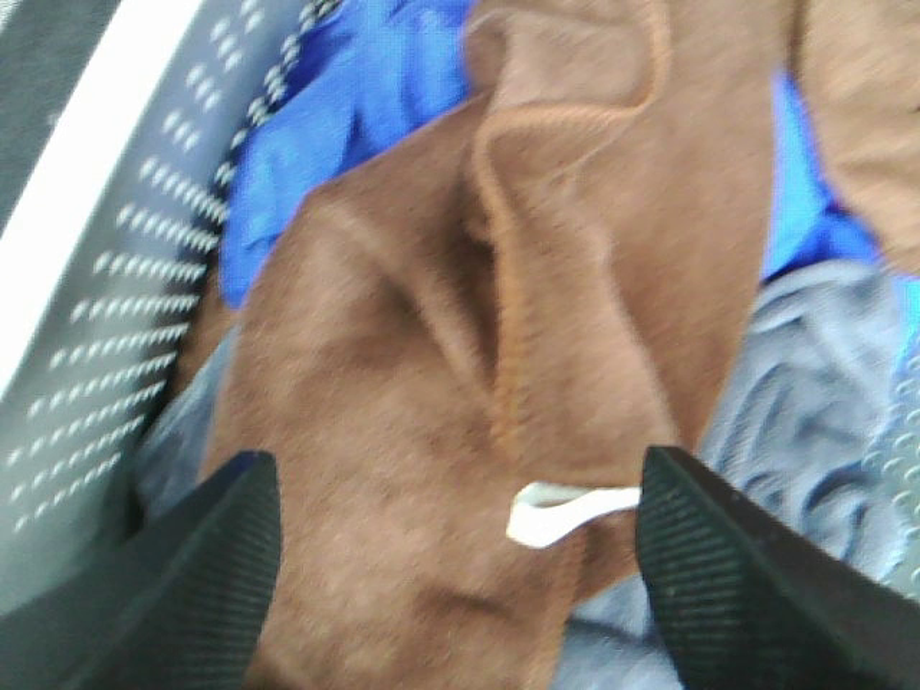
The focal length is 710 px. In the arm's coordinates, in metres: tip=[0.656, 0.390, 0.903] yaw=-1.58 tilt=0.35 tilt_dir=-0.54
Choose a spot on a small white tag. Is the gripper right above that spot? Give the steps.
Small white tag: at (548, 511)
Going straight down, the gripper lands at: (408, 419)
Error right in the picture ≈ 0.030 m
Error up in the picture ≈ -0.018 m
Picture right, in the arm's axes = (cos(yaw), sin(yaw)) = (cos(-1.58), sin(-1.58)) = (-0.009, -1.000)
Picture up, in the arm's axes = (-sin(yaw), cos(yaw)) = (1.000, -0.009)
Move = error right · picture right + error up · picture up = 0.030 · (-0.009, -1.000) + (-0.018) · (1.000, -0.009) = (-0.018, -0.030) m
New position = tip + move = (0.656, 0.390) + (-0.018, -0.030) = (0.638, 0.360) m
Distance to move = √((-0.018)² + (-0.030)²) = 0.035 m
Lined up (within 0.02 m)? 0.035 ≥ 0.02, so no
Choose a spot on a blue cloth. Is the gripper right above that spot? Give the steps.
Blue cloth: at (378, 72)
Going straight down, the gripper lands at: (408, 419)
Error right in the picture ≈ -0.006 m
Error up in the picture ≈ 0.096 m
Picture right, in the arm's axes = (cos(yaw), sin(yaw)) = (cos(-1.58), sin(-1.58)) = (-0.009, -1.000)
Picture up, in the arm's axes = (-sin(yaw), cos(yaw)) = (1.000, -0.009)
Move = error right · picture right + error up · picture up = -0.006 · (-0.009, -1.000) + 0.096 · (1.000, -0.009) = (0.096, 0.005) m
New position = tip + move = (0.656, 0.390) + (0.096, 0.005) = (0.752, 0.395) m
Distance to move = √(0.096² + 0.005²) = 0.096 m
Lined up (within 0.02 m)? 0.096 ≥ 0.02, so no
